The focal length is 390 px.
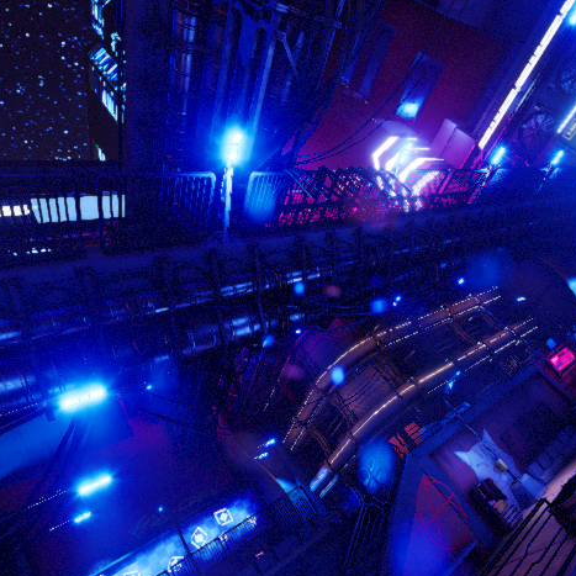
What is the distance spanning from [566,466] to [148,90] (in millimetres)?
23708

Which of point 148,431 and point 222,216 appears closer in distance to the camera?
point 222,216

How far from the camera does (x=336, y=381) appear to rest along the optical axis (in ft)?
93.6

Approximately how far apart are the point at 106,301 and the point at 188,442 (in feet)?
61.5

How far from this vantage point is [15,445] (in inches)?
1002

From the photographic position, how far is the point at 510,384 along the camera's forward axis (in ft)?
71.3

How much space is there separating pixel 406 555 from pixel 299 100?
613 inches

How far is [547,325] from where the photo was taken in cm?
3736

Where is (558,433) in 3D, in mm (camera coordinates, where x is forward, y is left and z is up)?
(19493, -14508, -7828)

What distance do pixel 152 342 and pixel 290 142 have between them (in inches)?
2526

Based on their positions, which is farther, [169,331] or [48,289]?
[169,331]

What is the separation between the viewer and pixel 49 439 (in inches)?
1033

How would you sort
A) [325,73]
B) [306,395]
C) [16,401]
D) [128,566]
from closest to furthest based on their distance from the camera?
[16,401], [128,566], [306,395], [325,73]

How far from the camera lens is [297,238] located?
14.3 m

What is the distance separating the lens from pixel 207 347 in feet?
41.8

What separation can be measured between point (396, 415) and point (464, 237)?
1260cm

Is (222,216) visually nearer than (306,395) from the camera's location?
Yes

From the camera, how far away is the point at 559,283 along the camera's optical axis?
36.9 meters

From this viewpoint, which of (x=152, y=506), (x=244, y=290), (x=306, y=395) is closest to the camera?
(x=244, y=290)

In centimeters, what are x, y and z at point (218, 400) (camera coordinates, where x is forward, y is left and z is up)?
(2222, 385, -647)

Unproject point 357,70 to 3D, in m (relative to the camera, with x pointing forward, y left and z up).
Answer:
(64.67, -11.11, 33.47)

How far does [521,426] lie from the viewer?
1987cm

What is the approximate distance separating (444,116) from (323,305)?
163 ft
